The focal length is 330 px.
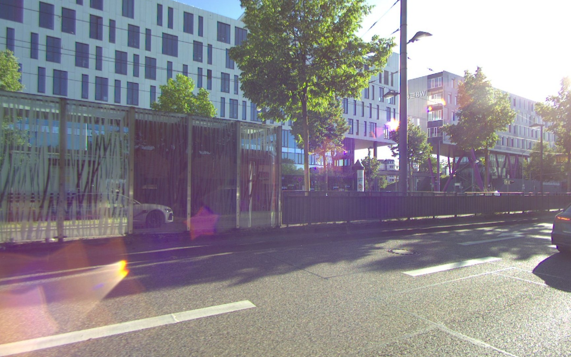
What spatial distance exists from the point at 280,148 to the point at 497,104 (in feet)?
37.7

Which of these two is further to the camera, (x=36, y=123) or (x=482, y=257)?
(x=482, y=257)

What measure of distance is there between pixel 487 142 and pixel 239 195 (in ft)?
42.4

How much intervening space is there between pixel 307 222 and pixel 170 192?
3.81m

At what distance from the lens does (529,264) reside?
666 cm

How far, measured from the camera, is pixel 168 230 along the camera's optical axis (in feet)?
23.7

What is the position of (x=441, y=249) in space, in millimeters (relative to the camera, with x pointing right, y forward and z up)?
(3707, 7785, -1617)

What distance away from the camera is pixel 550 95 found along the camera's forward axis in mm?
20457

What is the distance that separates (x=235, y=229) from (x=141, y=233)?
2.10 meters

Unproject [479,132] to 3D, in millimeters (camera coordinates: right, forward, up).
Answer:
(8464, 14352, 1910)

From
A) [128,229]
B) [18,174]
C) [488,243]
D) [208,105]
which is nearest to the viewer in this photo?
[18,174]

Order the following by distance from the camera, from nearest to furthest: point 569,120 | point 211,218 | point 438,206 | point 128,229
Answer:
1. point 128,229
2. point 211,218
3. point 438,206
4. point 569,120

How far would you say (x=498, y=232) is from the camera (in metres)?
10.8

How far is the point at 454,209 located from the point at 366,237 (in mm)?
5819

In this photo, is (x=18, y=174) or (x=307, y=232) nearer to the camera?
(x=18, y=174)

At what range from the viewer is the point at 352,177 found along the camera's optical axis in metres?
42.5

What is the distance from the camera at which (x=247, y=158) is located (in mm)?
8353

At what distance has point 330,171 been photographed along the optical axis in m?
57.2

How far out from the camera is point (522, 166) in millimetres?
78392

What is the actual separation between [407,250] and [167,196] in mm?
5598

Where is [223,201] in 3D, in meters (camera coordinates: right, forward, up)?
(-1.54, 7.98, -0.54)

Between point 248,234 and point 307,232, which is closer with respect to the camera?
point 248,234

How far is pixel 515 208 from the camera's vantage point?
15716 mm
